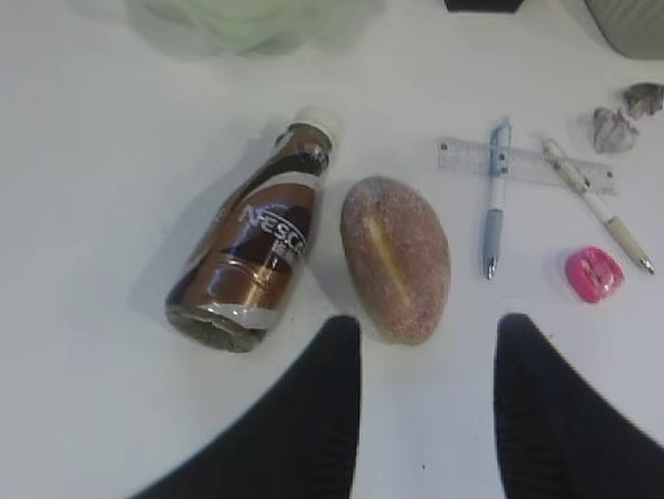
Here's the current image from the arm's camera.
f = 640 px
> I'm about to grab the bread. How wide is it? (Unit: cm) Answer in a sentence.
I'd estimate 6.3 centimeters.
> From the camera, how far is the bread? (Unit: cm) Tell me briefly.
About 38.4 centimeters from the camera.
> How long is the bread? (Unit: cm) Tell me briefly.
Estimated 11.0 centimeters.
